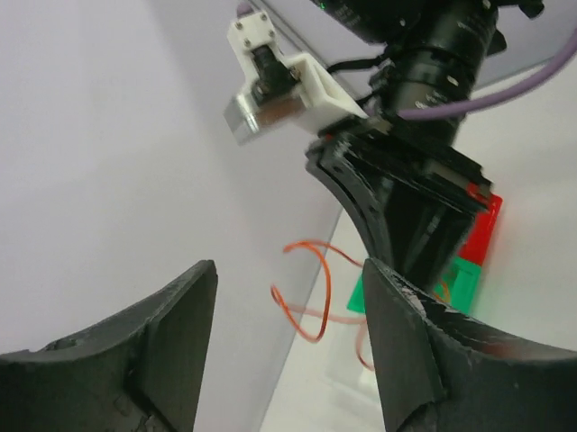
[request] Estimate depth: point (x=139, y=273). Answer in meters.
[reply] 0.703
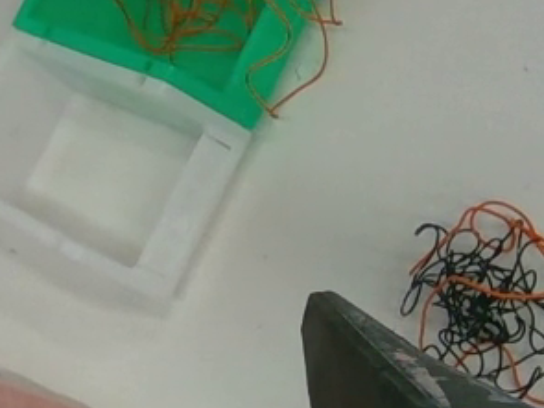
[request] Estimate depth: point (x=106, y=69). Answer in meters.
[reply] 0.501
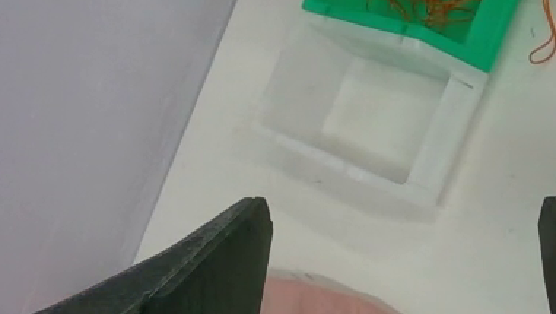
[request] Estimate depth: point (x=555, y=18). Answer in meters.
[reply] 0.485
